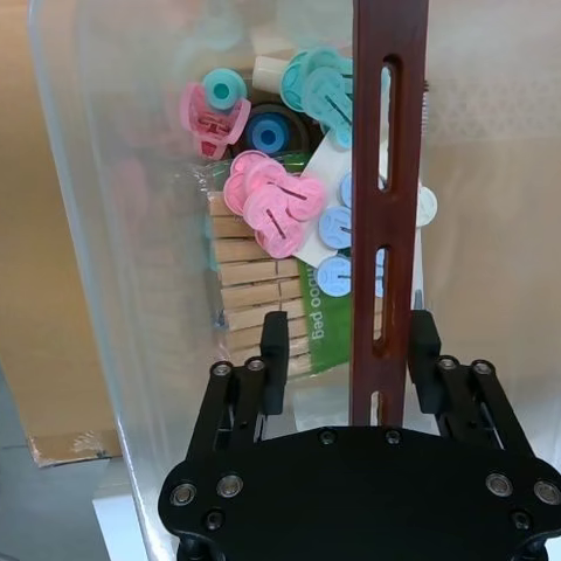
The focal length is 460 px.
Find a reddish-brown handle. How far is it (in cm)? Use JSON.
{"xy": [390, 29], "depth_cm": 12.9}
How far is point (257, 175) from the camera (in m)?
0.235
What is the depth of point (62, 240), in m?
0.299
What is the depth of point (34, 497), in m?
0.962
